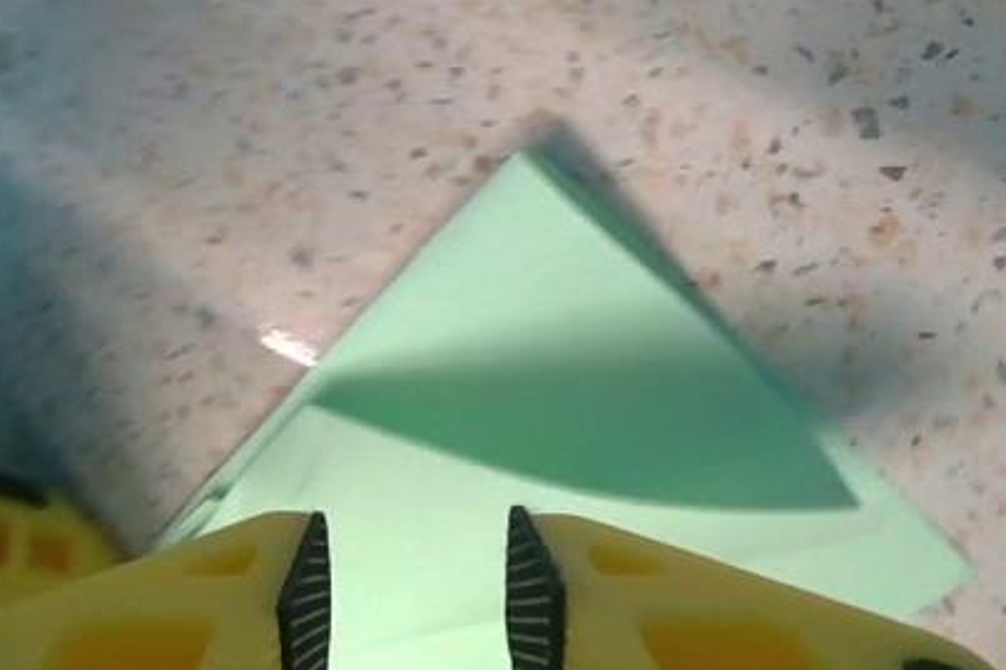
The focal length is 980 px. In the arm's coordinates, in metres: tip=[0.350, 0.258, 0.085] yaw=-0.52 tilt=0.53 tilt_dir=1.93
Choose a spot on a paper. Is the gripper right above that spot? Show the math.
Paper: pixel (536, 367)
Where the gripper would land: (604, 353)
Error right in the picture ~ -0.012 m
Error up in the picture ~ -0.003 m
Picture right, in the arm's axes = (cos(yaw), sin(yaw)) = (cos(-0.52), sin(-0.52)) = (0.868, -0.497)
Picture up, in the arm's axes = (-sin(yaw), cos(yaw)) = (0.497, 0.868)
Move = error right * picture right + error up * picture up = -0.012 * (0.868, -0.497) + (-0.003) * (0.497, 0.868) = (-0.012, 0.003) m
Target = tip + move = (0.350, 0.258) + (-0.012, 0.003) = (0.338, 0.261) m
Length of the move = sqrt((-0.012)**2 + 0.003**2) = 0.012 m
Lined up (within 0.02 m)? 0.012 < 0.02, so yes
